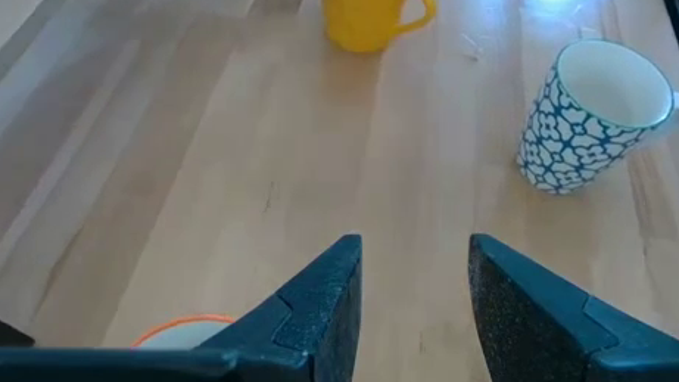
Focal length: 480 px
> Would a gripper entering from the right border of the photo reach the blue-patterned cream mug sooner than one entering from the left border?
Yes.
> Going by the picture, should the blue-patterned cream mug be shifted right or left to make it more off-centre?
Right.
